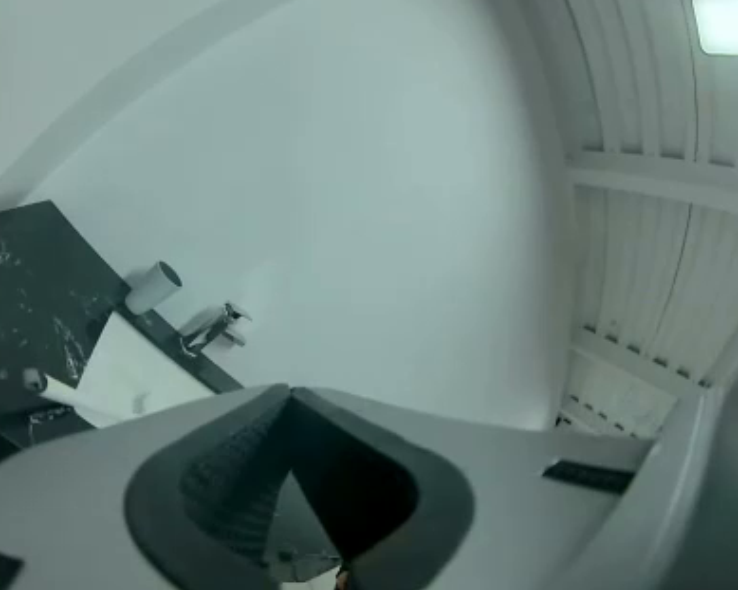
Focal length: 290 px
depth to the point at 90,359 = 365 mm
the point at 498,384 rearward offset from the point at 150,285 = 1724 mm
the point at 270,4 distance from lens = 462 mm
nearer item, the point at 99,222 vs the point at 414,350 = the point at 99,222
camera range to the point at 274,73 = 594 mm
